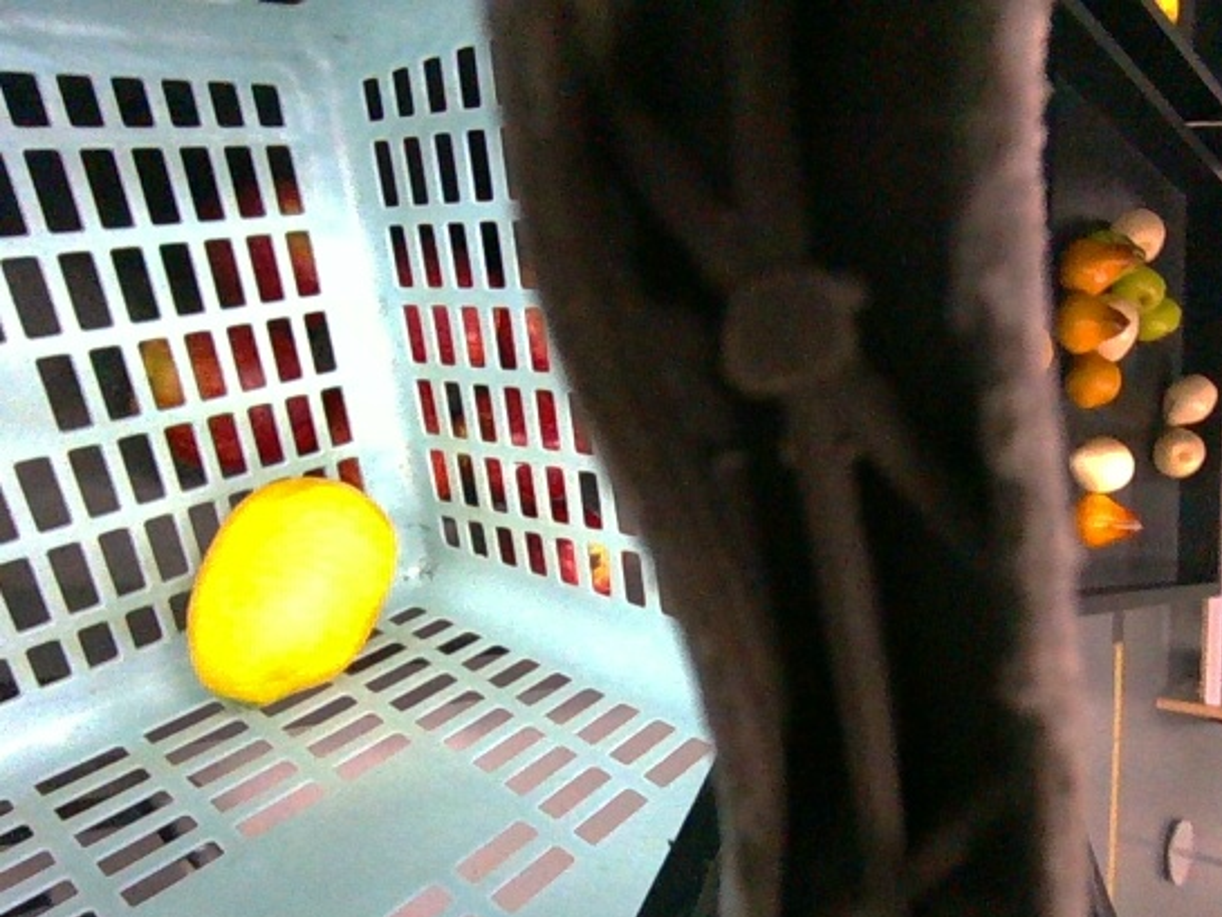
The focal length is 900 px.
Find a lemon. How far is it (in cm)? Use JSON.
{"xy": [294, 588], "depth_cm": 28.7}
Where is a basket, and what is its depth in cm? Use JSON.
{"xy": [451, 900], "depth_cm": 22.8}
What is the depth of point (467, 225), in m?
0.29
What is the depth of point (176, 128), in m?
0.27
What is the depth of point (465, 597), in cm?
35.1
